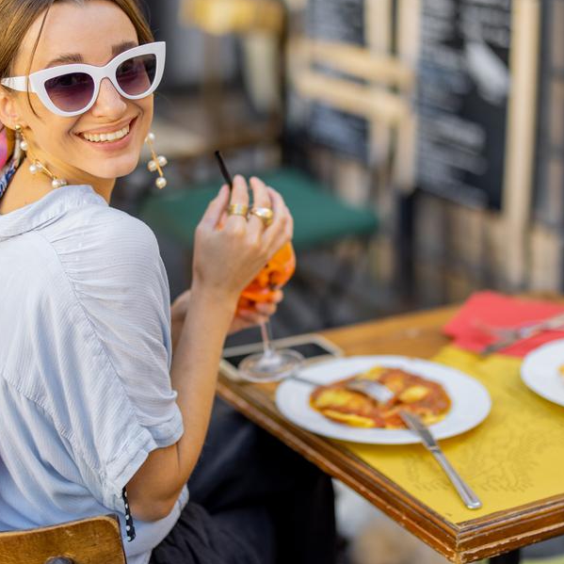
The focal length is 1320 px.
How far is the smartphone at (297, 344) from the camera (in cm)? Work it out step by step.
Opposite edges: (221, 370), (334, 344)
Actual span across the view ≈ 24.4 cm
Span in pixels = √((334 − 221)² + (370 − 344)²) = 116 px
Distance from the camera = focal length × actual span ÷ span in pixels = 1320 × 24.4 ÷ 116 = 277.7 cm
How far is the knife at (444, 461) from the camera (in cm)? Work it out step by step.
Opposite edges: (405, 410), (477, 509)
Actual span across the view ≈ 20.3 cm
Span in pixels = √((477 − 405)² + (509 − 410)²) = 122 px
Distance from the camera = focal length × actual span ÷ span in pixels = 1320 × 20.3 ÷ 122 = 219.6 cm
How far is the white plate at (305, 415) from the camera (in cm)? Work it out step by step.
Opposite edges: (275, 400), (492, 400)
Actual span across the view ≈ 40.1 cm
Span in pixels = 492 − 275 = 217 px
Distance from the camera = focal length × actual span ÷ span in pixels = 1320 × 40.1 ÷ 217 = 243.9 cm
